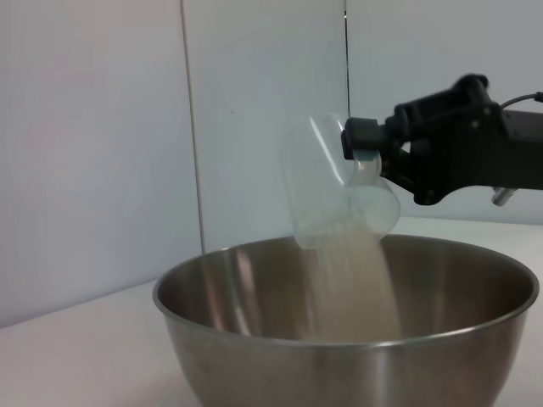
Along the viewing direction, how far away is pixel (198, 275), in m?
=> about 0.369m
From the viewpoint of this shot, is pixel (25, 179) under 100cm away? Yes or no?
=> yes
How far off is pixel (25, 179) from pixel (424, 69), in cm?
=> about 63.1cm
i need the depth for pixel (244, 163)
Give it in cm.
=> about 75.4cm
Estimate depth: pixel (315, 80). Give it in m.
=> about 0.865m
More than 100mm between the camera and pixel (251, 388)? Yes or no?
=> yes
